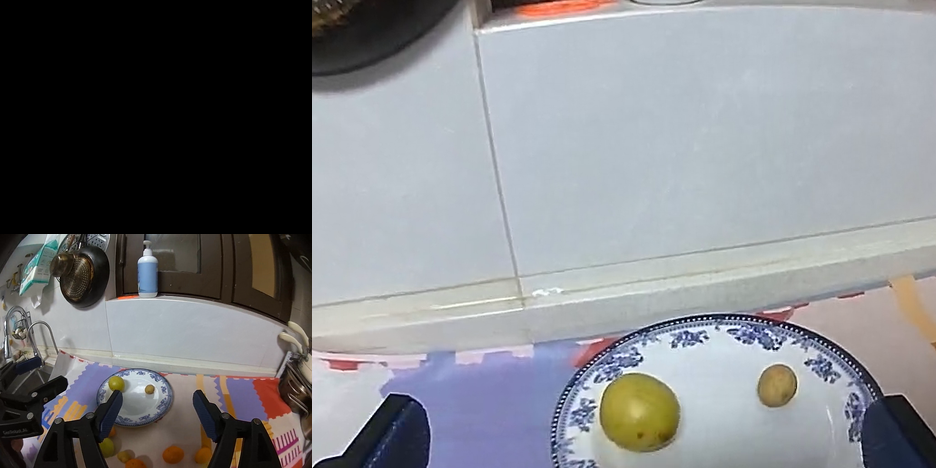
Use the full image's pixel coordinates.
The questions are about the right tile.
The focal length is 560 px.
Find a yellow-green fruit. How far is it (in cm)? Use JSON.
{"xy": [639, 412], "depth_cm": 31.7}
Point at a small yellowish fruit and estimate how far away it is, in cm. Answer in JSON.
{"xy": [777, 385], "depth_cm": 35.5}
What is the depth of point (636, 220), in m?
0.411
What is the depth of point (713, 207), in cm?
41.7
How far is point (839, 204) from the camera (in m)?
0.434
